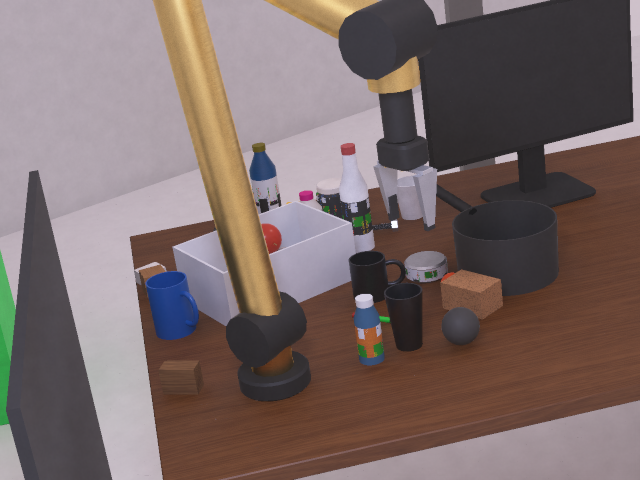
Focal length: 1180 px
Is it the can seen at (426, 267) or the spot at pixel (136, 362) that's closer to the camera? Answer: the can seen at (426, 267)
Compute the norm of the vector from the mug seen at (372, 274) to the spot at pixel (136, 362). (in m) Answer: 2.03 meters
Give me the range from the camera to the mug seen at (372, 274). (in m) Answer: 2.24 meters
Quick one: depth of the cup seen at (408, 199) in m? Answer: 2.60 meters
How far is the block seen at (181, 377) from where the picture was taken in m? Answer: 2.02 meters
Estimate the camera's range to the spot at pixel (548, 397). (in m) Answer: 1.87 meters
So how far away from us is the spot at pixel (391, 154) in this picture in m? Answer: 1.64 meters
